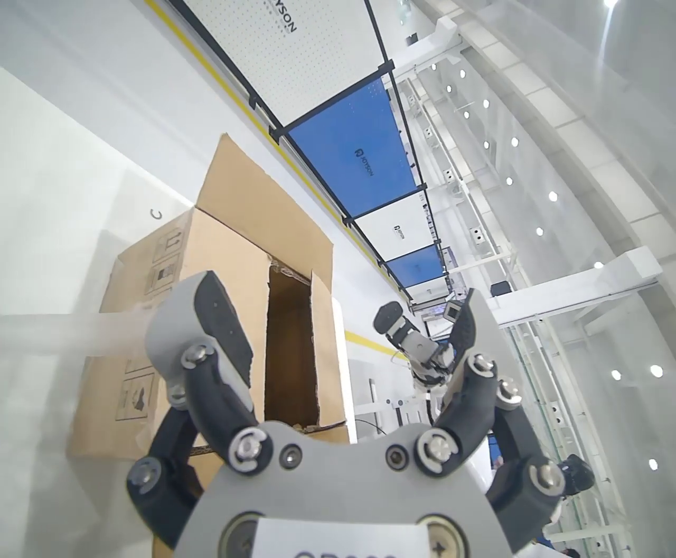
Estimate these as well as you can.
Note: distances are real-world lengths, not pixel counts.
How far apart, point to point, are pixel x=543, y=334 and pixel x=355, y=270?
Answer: 5.39 metres
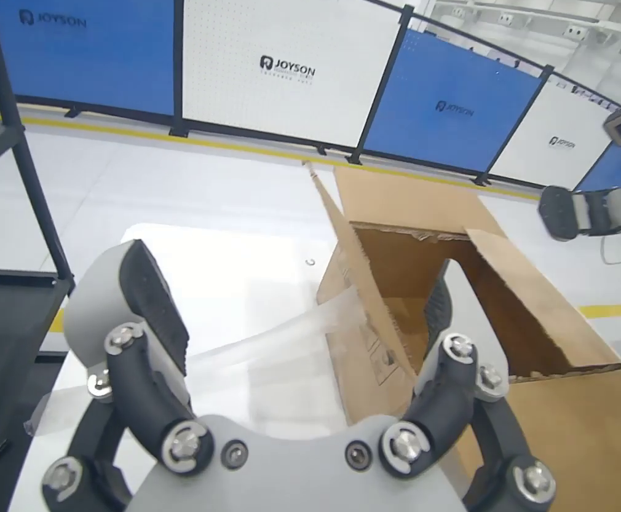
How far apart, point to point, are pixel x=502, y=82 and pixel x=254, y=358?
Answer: 3.20 metres
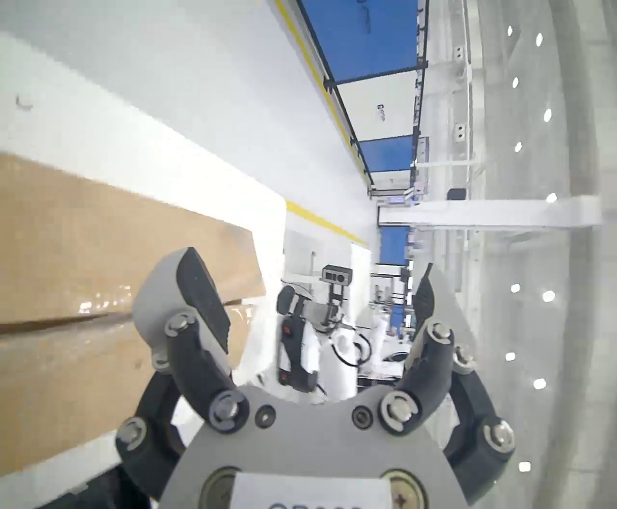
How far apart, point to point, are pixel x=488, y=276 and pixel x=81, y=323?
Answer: 7.07 metres
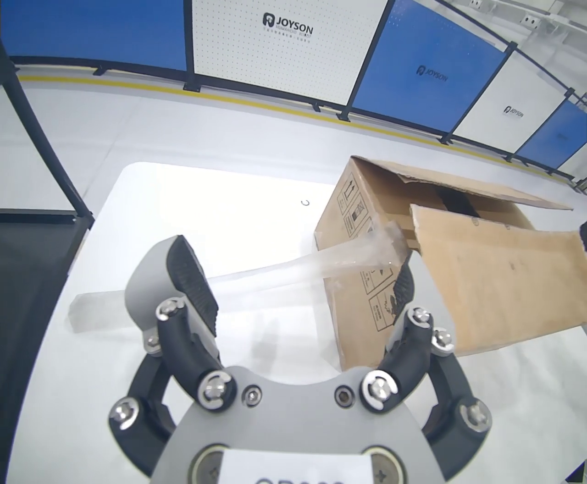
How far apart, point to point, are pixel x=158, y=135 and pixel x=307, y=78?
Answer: 1.47 metres
